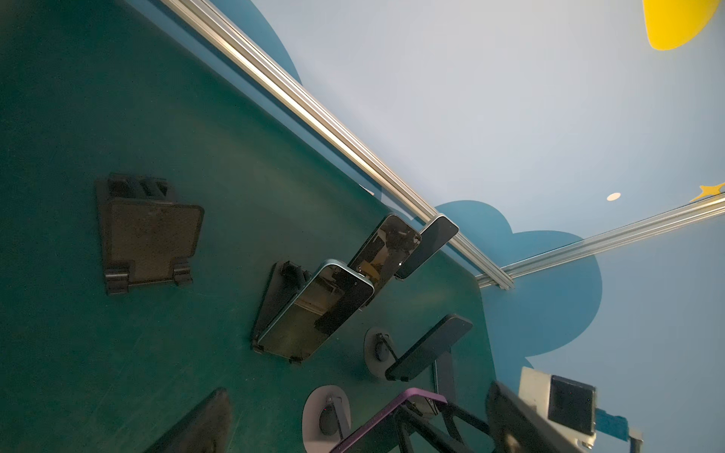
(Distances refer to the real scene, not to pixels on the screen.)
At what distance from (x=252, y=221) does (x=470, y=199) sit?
515 millimetres

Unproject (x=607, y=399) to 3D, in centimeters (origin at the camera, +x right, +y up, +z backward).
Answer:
(58.8, -32.4, -59.2)

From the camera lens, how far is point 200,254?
0.314 meters

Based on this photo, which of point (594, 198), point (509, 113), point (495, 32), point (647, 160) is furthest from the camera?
point (594, 198)

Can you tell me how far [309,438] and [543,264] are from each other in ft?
2.637

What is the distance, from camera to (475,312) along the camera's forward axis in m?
0.815

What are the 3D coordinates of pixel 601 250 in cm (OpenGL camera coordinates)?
(68.2, 0.2, -70.7)

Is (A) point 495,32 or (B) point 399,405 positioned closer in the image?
(B) point 399,405

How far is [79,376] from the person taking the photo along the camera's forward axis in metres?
0.216

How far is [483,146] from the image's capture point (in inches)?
20.53

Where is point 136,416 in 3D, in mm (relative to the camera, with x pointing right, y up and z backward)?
(-202, -141, -230)

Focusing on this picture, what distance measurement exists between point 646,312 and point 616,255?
15.1cm

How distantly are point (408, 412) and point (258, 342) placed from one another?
0.183 metres

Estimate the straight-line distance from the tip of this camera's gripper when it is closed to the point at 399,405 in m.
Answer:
0.185

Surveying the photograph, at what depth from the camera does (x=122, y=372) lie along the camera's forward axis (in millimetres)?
234

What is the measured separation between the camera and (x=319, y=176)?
0.515 metres

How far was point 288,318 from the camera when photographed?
0.941 ft

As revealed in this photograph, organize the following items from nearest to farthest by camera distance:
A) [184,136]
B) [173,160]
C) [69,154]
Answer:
1. [69,154]
2. [173,160]
3. [184,136]

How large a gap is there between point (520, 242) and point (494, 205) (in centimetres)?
19.4

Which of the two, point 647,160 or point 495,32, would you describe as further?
point 647,160

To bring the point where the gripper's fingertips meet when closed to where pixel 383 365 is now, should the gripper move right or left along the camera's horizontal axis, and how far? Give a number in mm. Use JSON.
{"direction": "right", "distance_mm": 49}

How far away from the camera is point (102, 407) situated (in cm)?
21.8

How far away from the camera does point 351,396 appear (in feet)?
1.289

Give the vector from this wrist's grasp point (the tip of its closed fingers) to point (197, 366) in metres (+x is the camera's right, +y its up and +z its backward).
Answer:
(-0.172, -0.066, -0.180)

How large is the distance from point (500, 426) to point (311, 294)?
21.4 cm

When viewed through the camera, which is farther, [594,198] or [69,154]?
[594,198]

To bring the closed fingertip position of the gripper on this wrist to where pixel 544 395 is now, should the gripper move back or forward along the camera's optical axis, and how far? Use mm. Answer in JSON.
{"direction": "forward", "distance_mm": 89}
